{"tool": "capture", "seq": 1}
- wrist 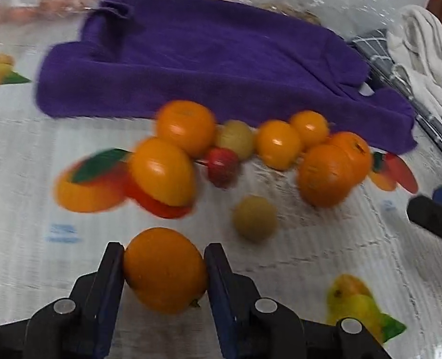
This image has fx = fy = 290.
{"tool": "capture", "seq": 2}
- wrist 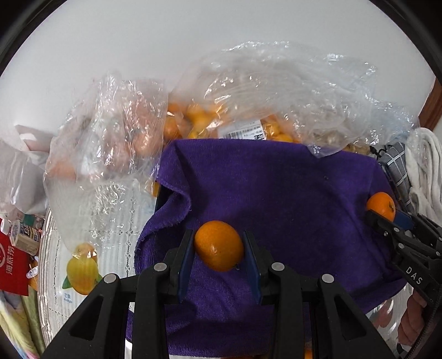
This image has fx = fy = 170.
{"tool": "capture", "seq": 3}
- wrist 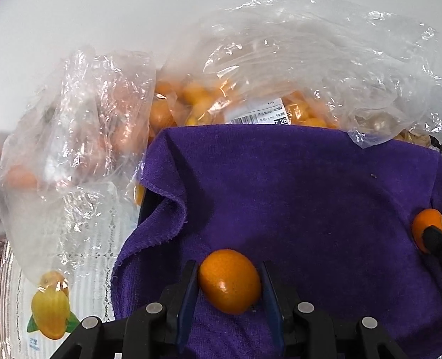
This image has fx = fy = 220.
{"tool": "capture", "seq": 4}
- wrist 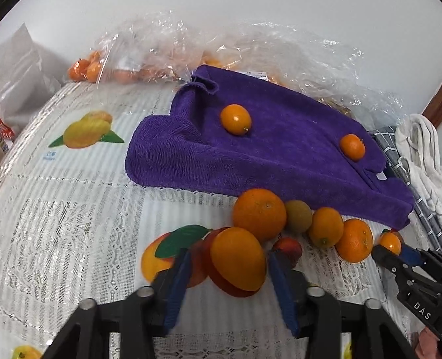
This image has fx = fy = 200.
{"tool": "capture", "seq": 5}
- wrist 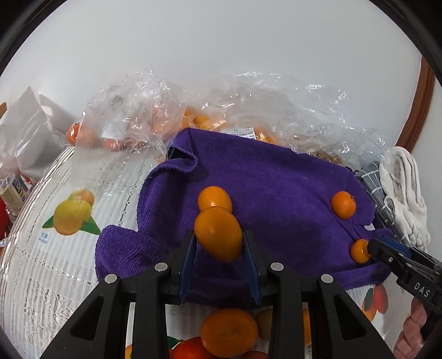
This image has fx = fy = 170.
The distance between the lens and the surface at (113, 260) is 90 mm.
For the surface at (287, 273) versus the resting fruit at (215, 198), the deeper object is the resting fruit at (215, 198).
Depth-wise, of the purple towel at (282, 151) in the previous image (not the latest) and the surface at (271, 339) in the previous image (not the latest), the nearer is the surface at (271, 339) in the previous image (not the latest).
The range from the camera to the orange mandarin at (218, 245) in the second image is 99 mm.
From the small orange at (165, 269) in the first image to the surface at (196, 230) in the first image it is 61 mm.
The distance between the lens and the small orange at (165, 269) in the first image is 98 mm.
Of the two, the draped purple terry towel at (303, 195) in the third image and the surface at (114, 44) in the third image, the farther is the surface at (114, 44) in the third image.
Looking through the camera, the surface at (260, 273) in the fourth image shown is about 111 mm away.
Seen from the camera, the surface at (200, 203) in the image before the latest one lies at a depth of 156 mm.
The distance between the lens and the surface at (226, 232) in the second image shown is 106 mm.
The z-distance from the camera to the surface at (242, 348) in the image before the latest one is 91 mm.
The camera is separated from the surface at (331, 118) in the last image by 266 mm.
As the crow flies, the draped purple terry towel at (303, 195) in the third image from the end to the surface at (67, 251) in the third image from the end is 213 mm.
